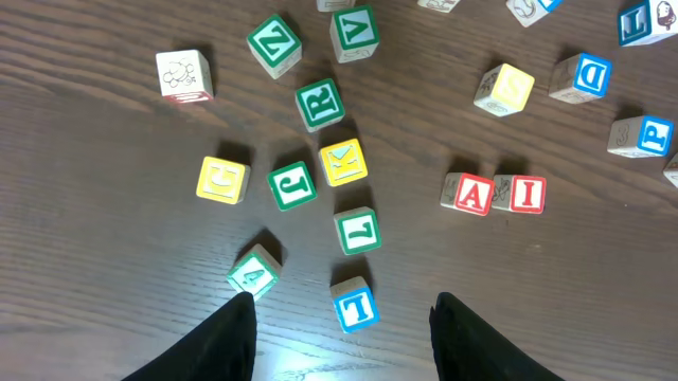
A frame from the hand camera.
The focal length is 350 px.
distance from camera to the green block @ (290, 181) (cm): 26
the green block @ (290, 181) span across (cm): 3
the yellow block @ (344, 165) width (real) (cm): 3
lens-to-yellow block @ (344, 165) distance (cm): 26
